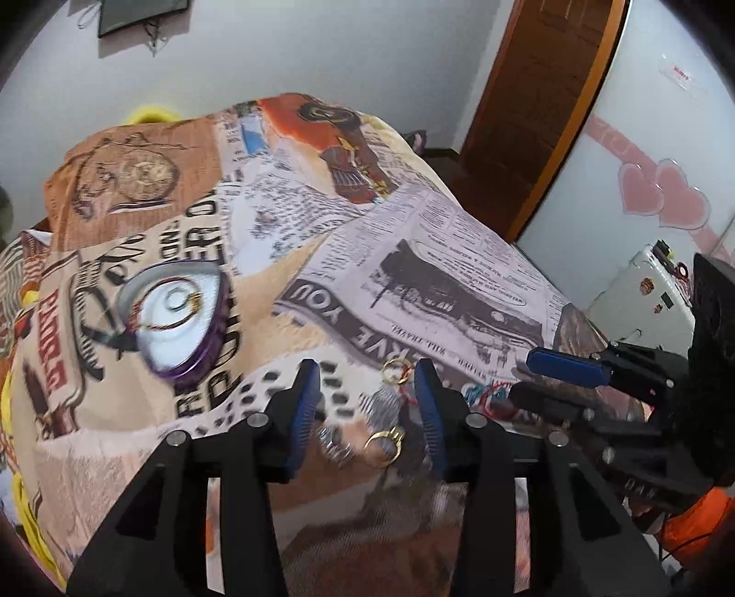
### Say which is more distant from the camera: the point at (488, 279) or the point at (257, 430).
1) the point at (488, 279)
2) the point at (257, 430)
1)

### The point at (390, 350): more than 28 centimetres from the lens or not?
1) No
2) Yes
1)

### Camera-wise, the point at (427, 126) or the point at (251, 403), which is closer?
1) the point at (427, 126)
2) the point at (251, 403)
2)

### I'm wondering how far the point at (488, 279) is from the point at (354, 66).
1) 1277 centimetres
2) 301 centimetres
3) 620 centimetres
4) 146 centimetres
4)

### What is the true 3D distance from the point at (251, 403) to the point at (490, 87)?
1) 222 centimetres
2) 367 centimetres
3) 134 centimetres
1)

### Find the depth of the point at (354, 66).
1) 246 centimetres
2) 166 centimetres
3) 112 centimetres
3)

### what is distance of the point at (490, 87) to the camera
1) 145 centimetres
2) 430 centimetres
3) 300 centimetres
4) 209 centimetres
1)

